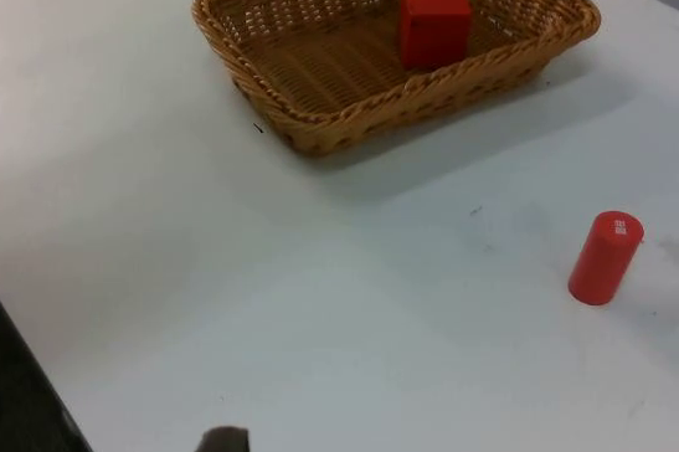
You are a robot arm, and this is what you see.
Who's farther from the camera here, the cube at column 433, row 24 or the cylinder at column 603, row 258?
the cube
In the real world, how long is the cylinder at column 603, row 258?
0.064 meters
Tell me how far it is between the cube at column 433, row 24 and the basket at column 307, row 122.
0.155 meters
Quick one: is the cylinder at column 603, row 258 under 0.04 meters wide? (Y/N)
Y
